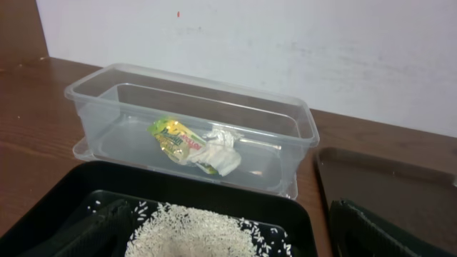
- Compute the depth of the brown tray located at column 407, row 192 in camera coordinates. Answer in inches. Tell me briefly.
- Approximately 15.0 inches.
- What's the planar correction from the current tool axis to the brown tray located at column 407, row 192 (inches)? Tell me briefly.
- Move 11.6 inches right and 7.5 inches down.
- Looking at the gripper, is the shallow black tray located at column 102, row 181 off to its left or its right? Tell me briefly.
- Left.
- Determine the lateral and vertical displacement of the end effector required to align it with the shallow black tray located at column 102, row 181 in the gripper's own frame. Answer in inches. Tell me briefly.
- Shift 6.1 inches left and 4.3 inches down.
